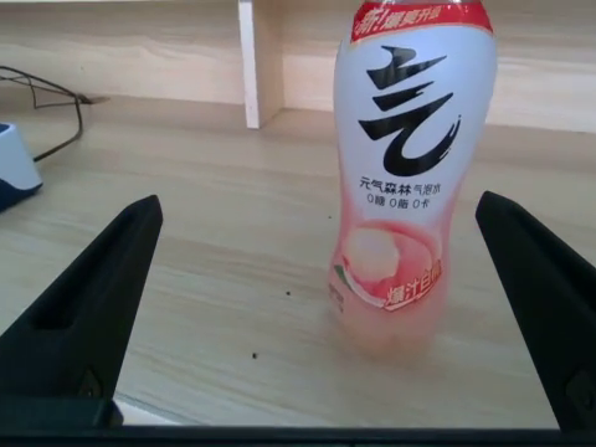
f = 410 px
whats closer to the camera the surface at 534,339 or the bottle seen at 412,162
Of the surface at 534,339 and the bottle seen at 412,162, the lower depth value goes to the surface at 534,339.
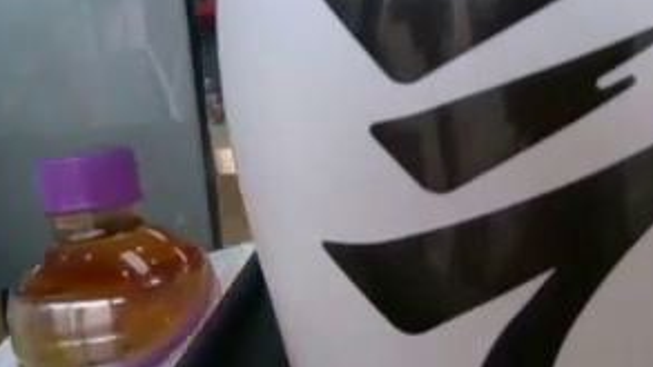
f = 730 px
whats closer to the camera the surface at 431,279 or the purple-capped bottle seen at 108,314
Of the surface at 431,279 and the purple-capped bottle seen at 108,314, the lower depth value goes to the surface at 431,279.
